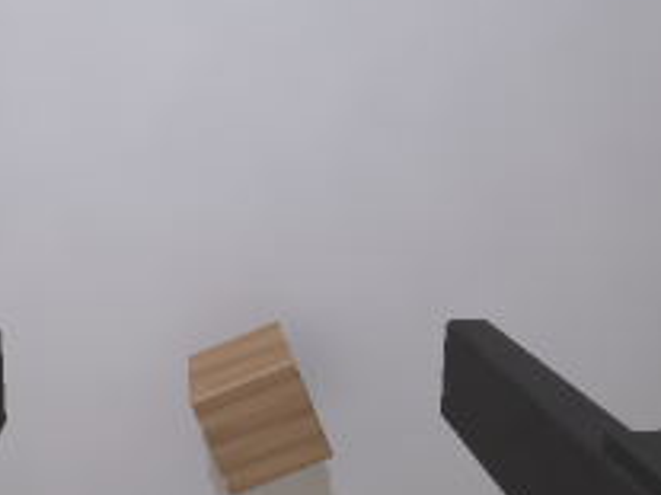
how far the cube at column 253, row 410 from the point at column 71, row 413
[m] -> 0.091 m
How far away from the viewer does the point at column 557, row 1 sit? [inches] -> 10.7 in
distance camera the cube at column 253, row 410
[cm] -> 23.8 cm
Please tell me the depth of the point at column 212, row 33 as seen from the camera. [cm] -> 24.0 cm
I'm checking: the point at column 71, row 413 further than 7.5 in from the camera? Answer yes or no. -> yes
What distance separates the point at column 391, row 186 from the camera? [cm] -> 27.4 cm
